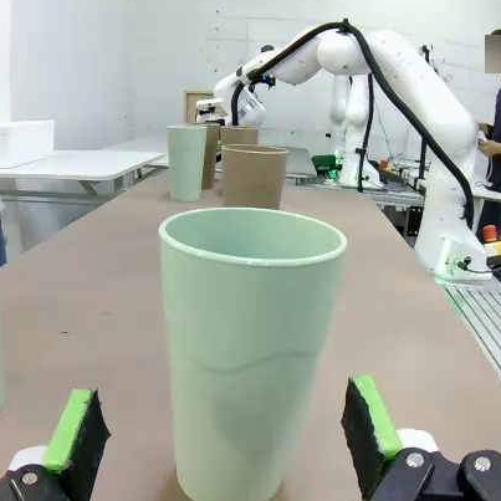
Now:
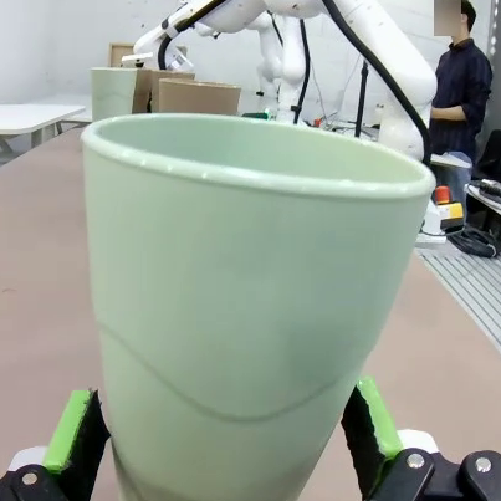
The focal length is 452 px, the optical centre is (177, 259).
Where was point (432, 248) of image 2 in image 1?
[478, 284]
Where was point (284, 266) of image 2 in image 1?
[231, 285]
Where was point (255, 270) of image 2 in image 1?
[220, 286]
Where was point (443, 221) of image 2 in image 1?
[489, 259]
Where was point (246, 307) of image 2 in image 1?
[219, 302]
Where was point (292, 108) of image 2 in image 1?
[357, 151]
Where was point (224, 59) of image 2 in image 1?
[294, 101]
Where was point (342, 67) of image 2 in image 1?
hidden
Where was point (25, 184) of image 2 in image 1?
[110, 228]
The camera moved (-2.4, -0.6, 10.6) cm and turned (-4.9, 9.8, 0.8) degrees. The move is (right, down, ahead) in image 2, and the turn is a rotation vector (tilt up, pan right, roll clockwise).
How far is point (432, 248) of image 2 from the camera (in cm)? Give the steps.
Match in image 1: (478, 284)
Lens distortion: too large to triangulate
Depth ≈ 90.2 cm
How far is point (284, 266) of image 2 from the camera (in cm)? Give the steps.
Match in image 1: (231, 285)
Lens distortion: small
With the camera's turn undone = (231, 285) rotated by (4.9, -9.8, -0.8) degrees = (153, 246)
Shift in x = 153 - 284 = -131 px
Pixels from centre = 153 - 177 = -24 px
Depth = (focal length · move right - pixels from centre · move ahead) / shift = (452 · (-2.4) - (-24) · 10.6) / (-131) = (-1084.8 - (-254.4)) / (-131) = -830.4 / (-131) = 6.3 cm
